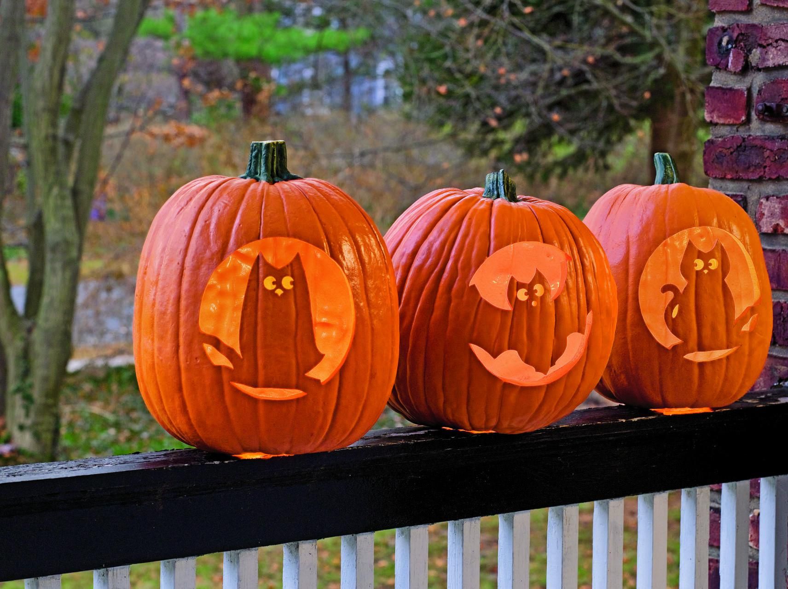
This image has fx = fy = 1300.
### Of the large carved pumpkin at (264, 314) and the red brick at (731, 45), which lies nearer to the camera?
the large carved pumpkin

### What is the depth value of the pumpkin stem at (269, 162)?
1.5 metres

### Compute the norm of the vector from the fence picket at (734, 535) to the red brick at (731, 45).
0.8 metres

